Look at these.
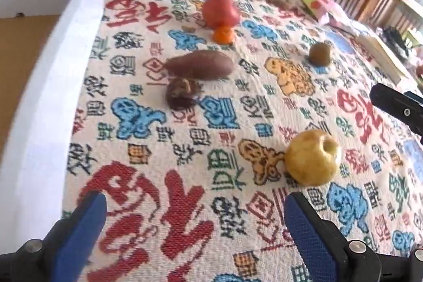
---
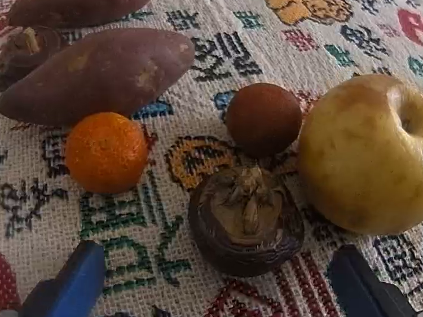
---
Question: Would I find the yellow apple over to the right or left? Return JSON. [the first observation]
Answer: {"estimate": "right"}

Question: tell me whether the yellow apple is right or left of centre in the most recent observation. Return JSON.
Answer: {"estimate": "right"}

